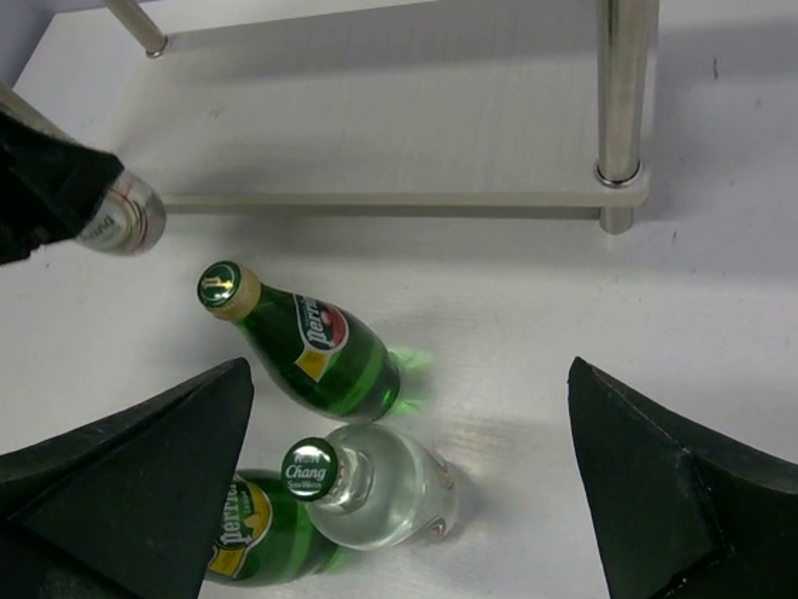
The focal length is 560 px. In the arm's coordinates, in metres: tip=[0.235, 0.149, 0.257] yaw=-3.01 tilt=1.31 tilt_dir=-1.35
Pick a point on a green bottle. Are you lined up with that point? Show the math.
Green bottle: at (322, 354)
Going straight down, the gripper lands at: (537, 482)
Error right in the image ≈ -0.102 m
Error up in the image ≈ 0.060 m
Image right, in the arm's axes = (cos(yaw), sin(yaw)) = (cos(-3.01), sin(-3.01)) = (-0.991, -0.131)
Image up, in the arm's axes = (-sin(yaw), cos(yaw)) = (0.131, -0.991)
Move = error right × image right + error up × image up = -0.102 × (-0.991, -0.131) + 0.060 × (0.131, -0.991) = (0.109, -0.046) m
Goal = tip + move = (0.235, 0.149) + (0.109, -0.046) = (0.344, 0.103) m
Distance to move = √(0.109² + (-0.046)²) = 0.118 m
Lined up (within 0.02 m)? 0.118 ≥ 0.02, so no
